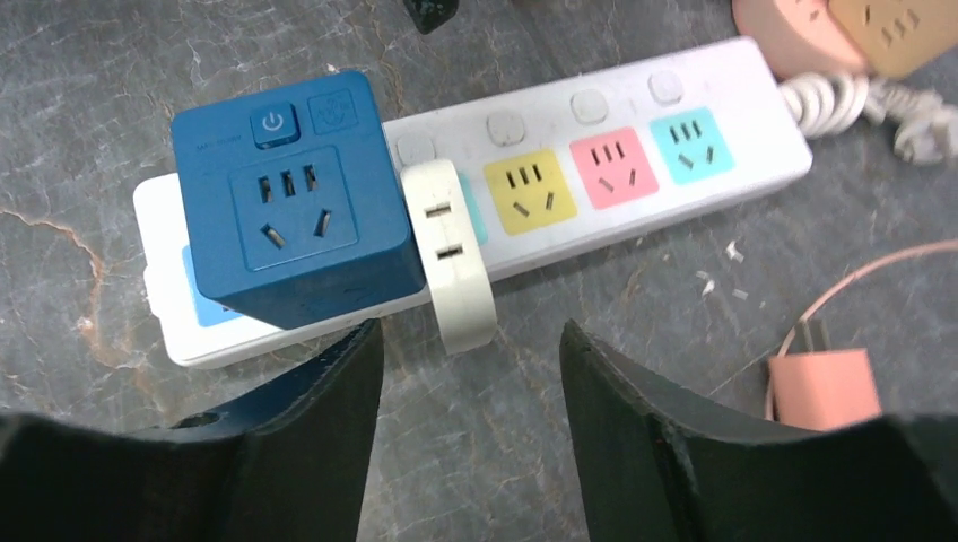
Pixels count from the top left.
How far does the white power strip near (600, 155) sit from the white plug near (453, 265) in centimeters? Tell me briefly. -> Best guess: 11.9 cm.
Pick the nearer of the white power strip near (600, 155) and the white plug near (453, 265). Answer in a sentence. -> It looks like the white plug is nearer.
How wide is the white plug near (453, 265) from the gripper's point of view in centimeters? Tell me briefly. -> Around 1.6 cm, I'd say.
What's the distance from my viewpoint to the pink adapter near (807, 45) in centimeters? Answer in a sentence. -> It's roughly 25.5 cm from the lens.
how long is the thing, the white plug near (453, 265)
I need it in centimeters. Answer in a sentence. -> It measures roughly 5.7 cm.
